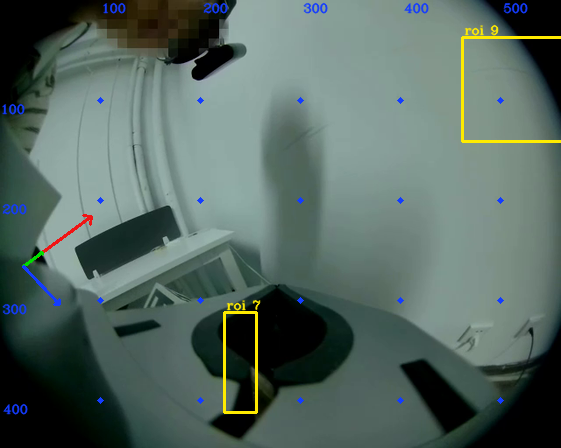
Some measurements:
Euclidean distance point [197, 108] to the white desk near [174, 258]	903 mm.
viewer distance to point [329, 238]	362 mm.
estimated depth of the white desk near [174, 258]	370 mm.
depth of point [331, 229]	346 mm.
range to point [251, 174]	484 mm.
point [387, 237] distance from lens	252 mm.
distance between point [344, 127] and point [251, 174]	355 mm.
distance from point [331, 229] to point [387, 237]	138 mm.
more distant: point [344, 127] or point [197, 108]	Point [197, 108].
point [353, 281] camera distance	355 mm.
